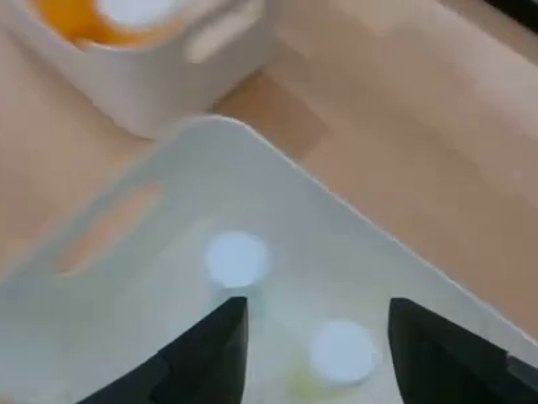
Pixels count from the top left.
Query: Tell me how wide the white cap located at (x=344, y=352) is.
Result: About 4 cm.
